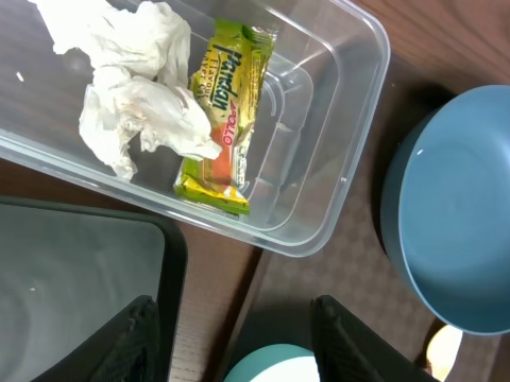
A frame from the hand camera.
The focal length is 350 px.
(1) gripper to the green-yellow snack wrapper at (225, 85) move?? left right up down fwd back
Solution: left: 4 millimeters, then up: 34 millimeters, then forward: 169 millimeters
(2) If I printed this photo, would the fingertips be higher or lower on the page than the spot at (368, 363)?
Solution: higher
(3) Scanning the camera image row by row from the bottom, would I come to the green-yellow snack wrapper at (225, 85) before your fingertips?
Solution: no
